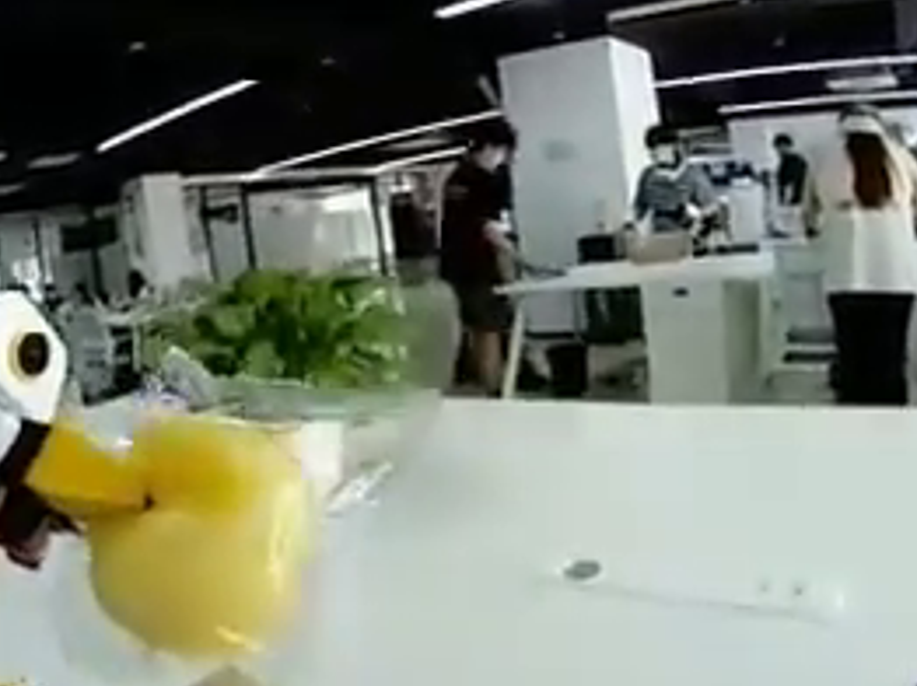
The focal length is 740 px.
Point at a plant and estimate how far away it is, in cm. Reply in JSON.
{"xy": [278, 327], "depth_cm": 89.2}
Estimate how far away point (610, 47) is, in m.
5.095
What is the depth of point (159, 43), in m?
4.099
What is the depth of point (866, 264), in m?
2.318
